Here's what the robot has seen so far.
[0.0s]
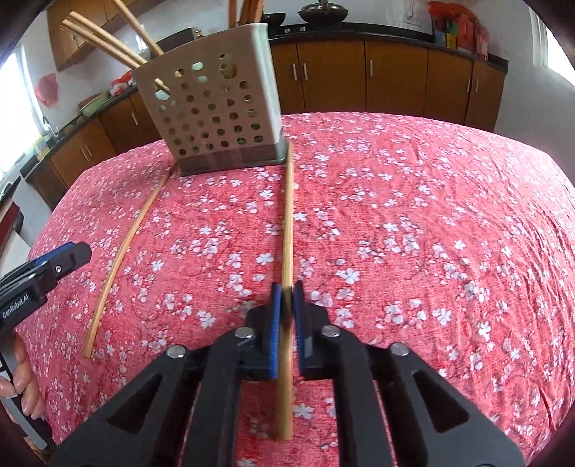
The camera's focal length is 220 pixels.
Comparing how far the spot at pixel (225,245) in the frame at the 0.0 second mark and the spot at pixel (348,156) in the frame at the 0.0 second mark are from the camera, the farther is the spot at pixel (348,156) in the frame at the 0.0 second mark.
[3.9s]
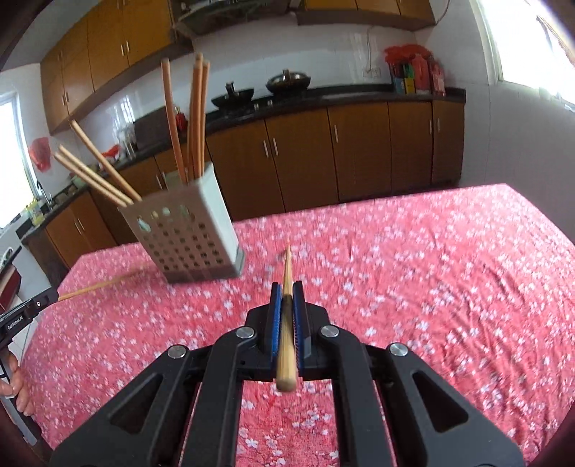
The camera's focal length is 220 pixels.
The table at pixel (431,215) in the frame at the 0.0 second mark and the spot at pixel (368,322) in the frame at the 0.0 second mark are 4.2 inches apart.
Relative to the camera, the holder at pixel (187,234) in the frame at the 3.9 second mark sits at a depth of 10.0 inches.
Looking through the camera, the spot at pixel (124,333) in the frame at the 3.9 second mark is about 9.2 inches away.
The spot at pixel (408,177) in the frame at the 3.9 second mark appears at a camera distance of 57.7 inches.
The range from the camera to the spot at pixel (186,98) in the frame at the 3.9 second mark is 59.3 inches.
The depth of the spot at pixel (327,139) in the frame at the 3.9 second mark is 50.7 inches.
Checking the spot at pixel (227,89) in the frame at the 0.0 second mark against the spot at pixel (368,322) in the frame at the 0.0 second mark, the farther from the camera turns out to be the spot at pixel (227,89) in the frame at the 0.0 second mark.
